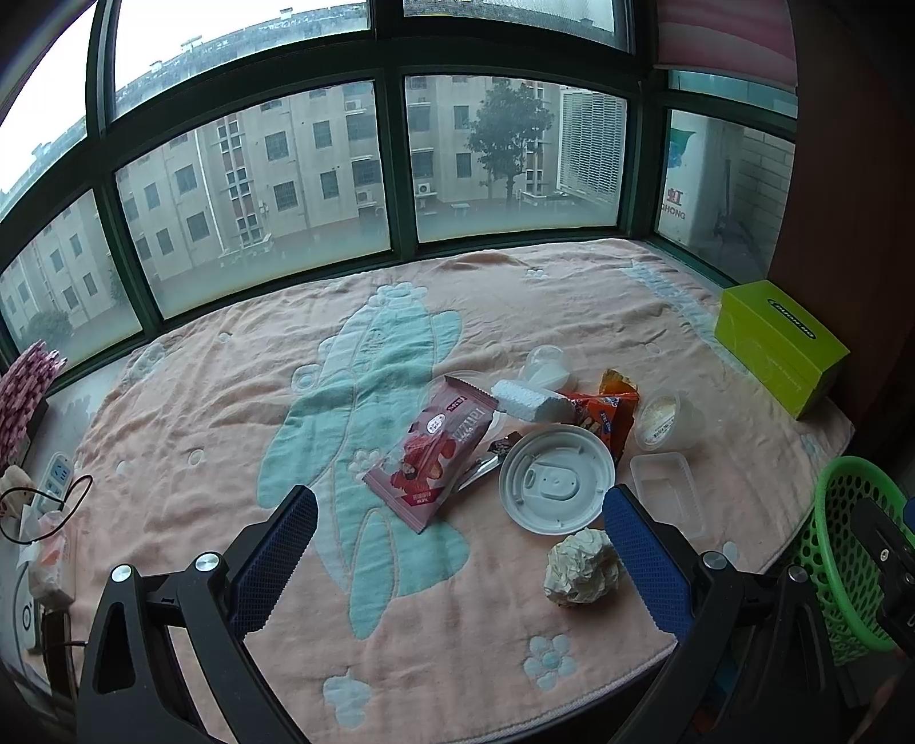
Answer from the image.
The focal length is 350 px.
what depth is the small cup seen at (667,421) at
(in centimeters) 29.9
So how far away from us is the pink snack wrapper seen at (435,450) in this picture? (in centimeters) 29.5
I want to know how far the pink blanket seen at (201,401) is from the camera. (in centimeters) 40.6
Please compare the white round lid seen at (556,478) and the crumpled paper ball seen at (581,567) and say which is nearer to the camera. crumpled paper ball
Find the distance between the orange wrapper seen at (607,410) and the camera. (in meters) 0.295
